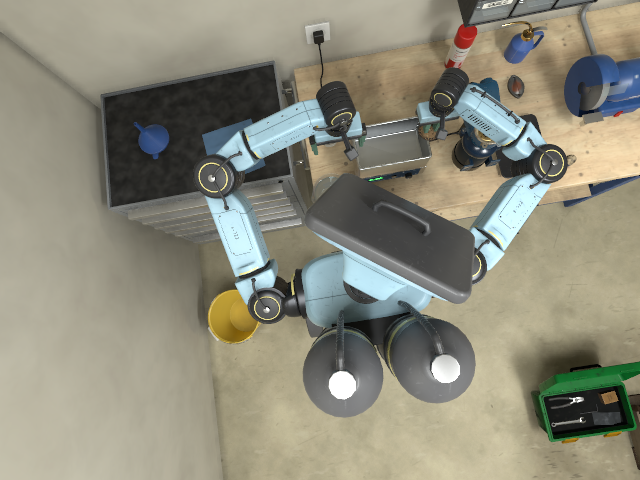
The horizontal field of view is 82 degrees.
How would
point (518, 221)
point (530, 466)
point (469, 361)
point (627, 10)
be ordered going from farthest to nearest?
point (530, 466) → point (627, 10) → point (518, 221) → point (469, 361)

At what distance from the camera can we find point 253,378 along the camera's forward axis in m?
2.13

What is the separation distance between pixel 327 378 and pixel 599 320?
213.5 centimetres

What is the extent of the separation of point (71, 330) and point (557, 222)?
7.928ft

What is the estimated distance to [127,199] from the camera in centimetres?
132.9

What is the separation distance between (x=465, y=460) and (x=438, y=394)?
177.9 cm

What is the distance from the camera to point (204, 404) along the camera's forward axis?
6.485 ft

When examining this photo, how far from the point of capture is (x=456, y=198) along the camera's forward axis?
130.6cm

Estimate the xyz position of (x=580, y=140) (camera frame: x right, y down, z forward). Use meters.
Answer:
(0.930, -0.355, 1.308)

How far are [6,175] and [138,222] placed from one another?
64.3 centimetres

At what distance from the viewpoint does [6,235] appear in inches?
37.87

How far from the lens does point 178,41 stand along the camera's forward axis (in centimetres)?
120.3

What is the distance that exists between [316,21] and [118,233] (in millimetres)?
1085

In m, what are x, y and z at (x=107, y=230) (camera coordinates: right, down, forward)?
(-0.809, -0.036, 1.395)

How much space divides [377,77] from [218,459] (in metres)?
2.10

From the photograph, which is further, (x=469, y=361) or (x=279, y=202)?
(x=279, y=202)

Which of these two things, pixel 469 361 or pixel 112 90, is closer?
pixel 469 361

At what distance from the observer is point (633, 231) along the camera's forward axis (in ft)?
6.92

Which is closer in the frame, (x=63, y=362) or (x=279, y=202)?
(x=63, y=362)

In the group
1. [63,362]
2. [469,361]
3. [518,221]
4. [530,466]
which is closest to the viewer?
[469,361]

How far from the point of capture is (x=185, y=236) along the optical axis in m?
1.90

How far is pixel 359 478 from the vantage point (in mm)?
2002

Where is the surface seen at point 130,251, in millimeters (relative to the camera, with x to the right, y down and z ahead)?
(-788, 48, 1525)
